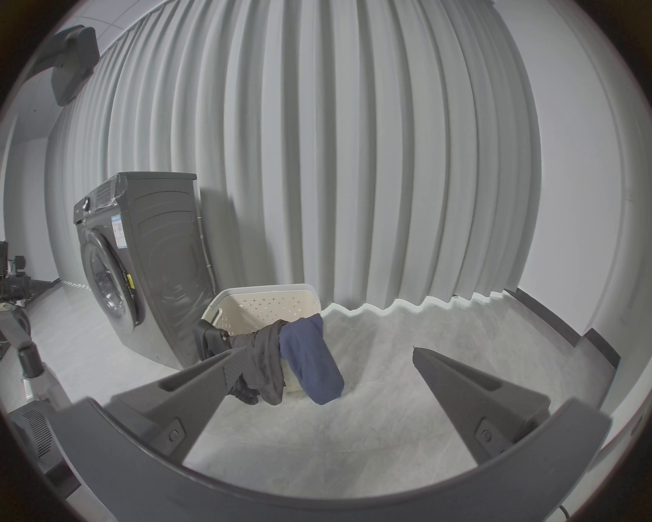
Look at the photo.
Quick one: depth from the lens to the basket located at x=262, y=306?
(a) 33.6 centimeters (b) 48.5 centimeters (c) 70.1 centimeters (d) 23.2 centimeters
(c) 70.1 centimeters
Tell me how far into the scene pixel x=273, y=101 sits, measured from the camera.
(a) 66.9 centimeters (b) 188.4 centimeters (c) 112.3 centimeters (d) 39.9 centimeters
(a) 66.9 centimeters
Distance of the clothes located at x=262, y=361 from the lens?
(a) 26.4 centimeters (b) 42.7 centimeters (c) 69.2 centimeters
(b) 42.7 centimeters
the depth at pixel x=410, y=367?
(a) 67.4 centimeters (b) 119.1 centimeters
(a) 67.4 centimeters
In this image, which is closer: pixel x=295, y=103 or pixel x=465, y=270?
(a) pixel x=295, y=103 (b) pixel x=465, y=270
(a) pixel x=295, y=103
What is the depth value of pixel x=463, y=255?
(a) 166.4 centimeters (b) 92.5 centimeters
(b) 92.5 centimeters
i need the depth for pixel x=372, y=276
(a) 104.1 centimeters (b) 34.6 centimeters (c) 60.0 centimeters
(a) 104.1 centimeters
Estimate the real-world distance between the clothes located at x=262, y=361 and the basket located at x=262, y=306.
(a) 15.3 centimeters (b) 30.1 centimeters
(b) 30.1 centimeters
